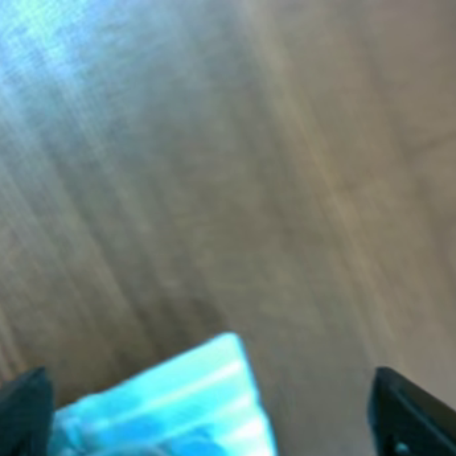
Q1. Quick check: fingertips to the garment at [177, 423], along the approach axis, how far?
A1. Approx. 2.7 centimetres

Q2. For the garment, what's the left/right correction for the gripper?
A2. Left by 1.1 centimetres

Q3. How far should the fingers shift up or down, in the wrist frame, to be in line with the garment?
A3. Down by 4.3 centimetres

